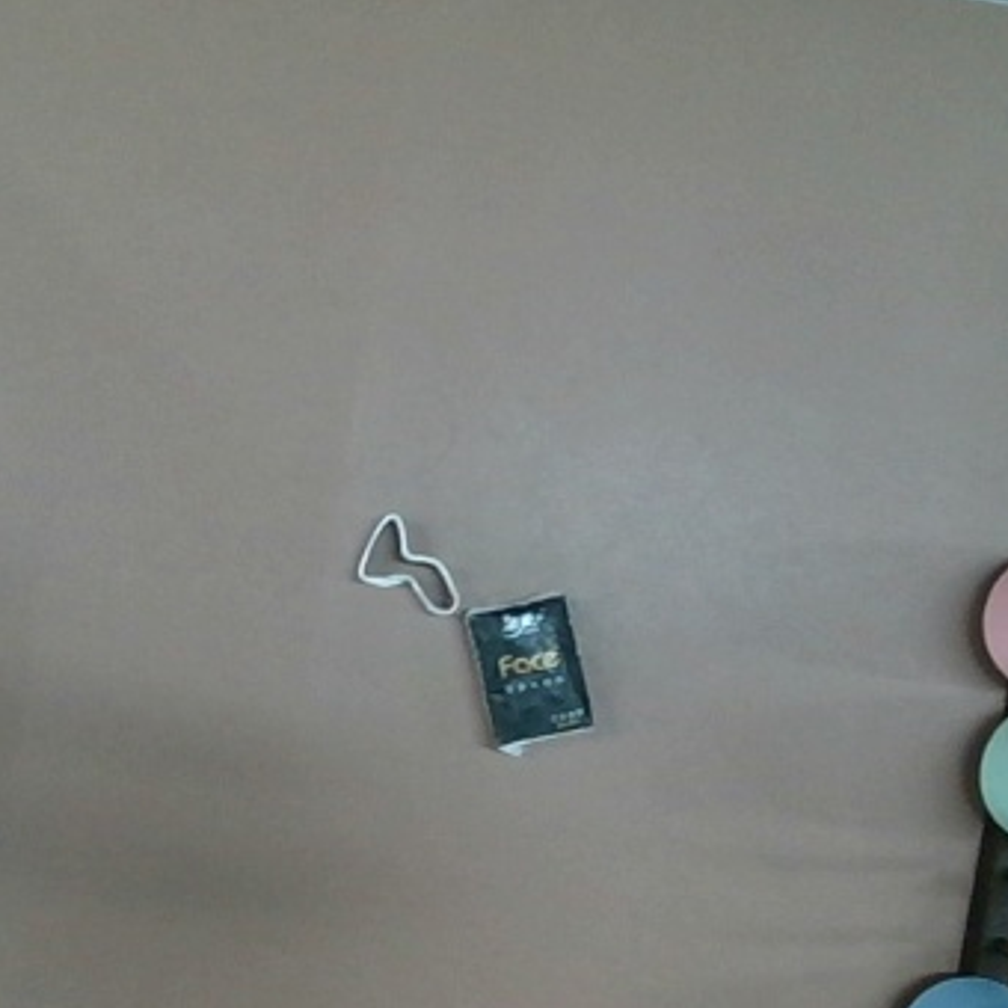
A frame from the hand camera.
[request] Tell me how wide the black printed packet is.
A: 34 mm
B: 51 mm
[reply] B: 51 mm
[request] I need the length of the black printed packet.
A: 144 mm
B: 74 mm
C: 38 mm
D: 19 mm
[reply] B: 74 mm
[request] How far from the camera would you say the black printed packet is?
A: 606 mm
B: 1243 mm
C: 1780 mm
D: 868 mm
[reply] A: 606 mm
